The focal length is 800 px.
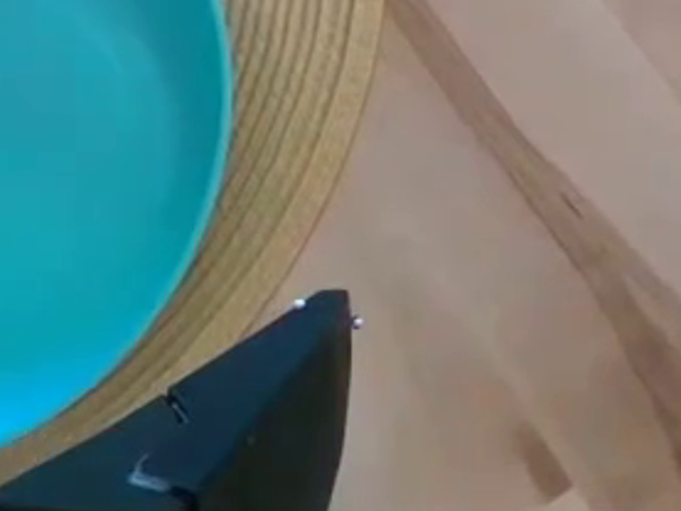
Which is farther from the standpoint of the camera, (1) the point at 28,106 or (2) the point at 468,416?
(1) the point at 28,106

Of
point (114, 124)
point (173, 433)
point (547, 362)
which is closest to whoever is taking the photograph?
point (173, 433)

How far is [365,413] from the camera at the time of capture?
0.768ft

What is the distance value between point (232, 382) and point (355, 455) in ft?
0.524

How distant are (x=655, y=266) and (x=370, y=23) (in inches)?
4.54

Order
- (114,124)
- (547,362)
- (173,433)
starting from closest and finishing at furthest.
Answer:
(173,433) < (547,362) < (114,124)

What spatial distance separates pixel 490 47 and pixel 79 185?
5.29 inches

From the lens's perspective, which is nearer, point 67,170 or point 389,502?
point 389,502

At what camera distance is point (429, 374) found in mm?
230

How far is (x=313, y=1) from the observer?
256mm

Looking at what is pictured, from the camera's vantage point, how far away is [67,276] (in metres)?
0.260

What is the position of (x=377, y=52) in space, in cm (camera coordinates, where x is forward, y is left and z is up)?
(24.9, -1.2, 6.4)

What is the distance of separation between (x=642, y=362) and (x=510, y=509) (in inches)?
2.14

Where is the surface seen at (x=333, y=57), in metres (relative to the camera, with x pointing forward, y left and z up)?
(0.252, 0.002, 0.062)

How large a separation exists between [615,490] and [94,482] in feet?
0.590

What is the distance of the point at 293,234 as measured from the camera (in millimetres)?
246

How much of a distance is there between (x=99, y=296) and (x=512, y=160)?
0.130 metres

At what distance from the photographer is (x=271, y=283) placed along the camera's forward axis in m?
0.246

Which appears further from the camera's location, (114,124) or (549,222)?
(114,124)

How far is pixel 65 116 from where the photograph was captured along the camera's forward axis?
0.877 ft

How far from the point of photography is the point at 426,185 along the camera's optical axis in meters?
0.239

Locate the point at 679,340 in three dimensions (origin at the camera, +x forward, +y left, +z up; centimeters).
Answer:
(21.2, -9.4, -2.4)

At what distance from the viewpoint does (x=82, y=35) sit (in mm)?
269
